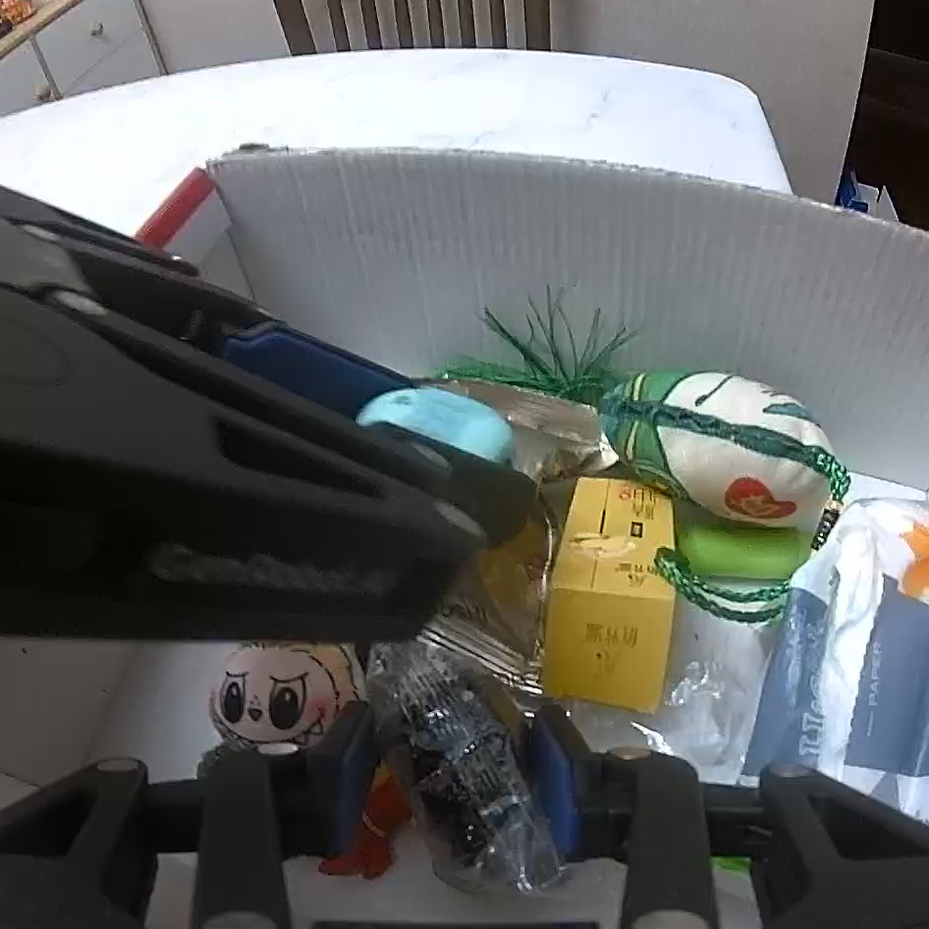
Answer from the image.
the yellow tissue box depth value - 170 millimeters
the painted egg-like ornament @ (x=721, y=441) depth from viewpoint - 190 millimeters
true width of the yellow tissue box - 30 millimeters
